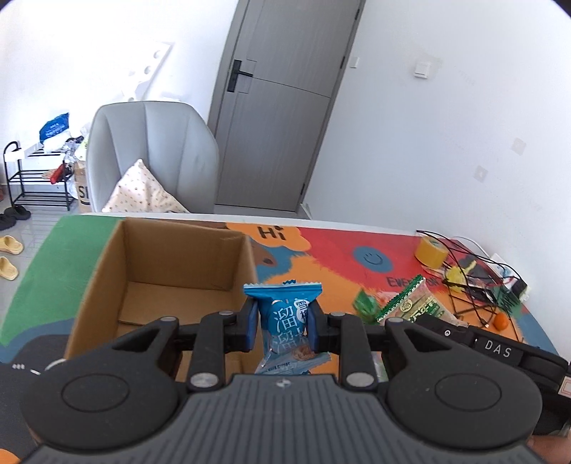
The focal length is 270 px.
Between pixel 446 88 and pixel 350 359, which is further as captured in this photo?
pixel 446 88

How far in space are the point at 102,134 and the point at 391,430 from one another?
836 mm

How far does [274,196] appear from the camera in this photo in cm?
215.7

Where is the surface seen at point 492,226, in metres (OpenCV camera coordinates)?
(0.744, -0.047, 0.724)

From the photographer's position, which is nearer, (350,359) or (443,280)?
(350,359)

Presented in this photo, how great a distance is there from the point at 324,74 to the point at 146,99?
1260 mm

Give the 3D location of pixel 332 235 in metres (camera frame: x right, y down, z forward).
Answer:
(0.112, -0.010, 0.582)

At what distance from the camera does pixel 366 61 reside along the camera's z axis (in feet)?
4.595

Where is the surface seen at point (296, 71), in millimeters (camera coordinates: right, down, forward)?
(97, -1177, 1600)

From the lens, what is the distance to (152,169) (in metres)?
0.793

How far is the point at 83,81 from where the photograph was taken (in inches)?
46.01

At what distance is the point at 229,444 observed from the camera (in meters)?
0.039

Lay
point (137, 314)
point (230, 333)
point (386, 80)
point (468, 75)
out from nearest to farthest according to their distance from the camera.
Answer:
point (230, 333) < point (137, 314) < point (468, 75) < point (386, 80)

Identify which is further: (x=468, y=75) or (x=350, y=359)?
(x=468, y=75)

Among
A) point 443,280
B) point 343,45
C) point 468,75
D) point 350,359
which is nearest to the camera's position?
point 350,359

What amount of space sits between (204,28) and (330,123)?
1.152 m

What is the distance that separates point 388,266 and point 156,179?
0.753 metres

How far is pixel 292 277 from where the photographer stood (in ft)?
1.402

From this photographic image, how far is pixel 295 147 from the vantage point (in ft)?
6.393

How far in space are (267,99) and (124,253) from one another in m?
1.710

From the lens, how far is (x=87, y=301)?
0.168 metres

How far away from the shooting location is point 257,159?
1921mm

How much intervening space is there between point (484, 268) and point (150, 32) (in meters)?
2.126
